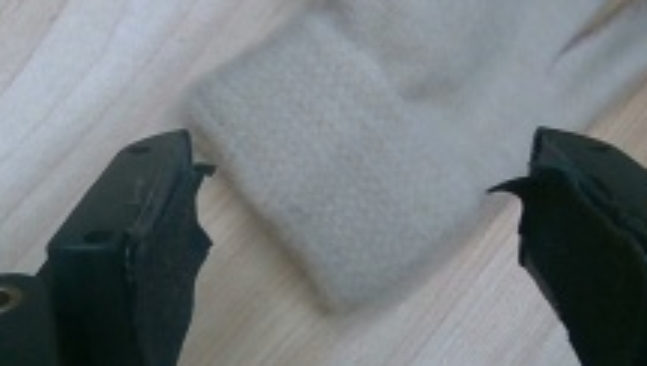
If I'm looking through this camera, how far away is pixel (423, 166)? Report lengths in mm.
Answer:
197 millimeters
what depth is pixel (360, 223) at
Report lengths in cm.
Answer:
18.8 centimeters
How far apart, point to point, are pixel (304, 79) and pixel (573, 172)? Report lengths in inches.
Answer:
4.5 inches
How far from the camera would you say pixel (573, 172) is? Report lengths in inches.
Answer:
3.7 inches
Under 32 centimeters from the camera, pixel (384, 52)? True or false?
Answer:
true
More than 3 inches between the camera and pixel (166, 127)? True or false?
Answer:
true
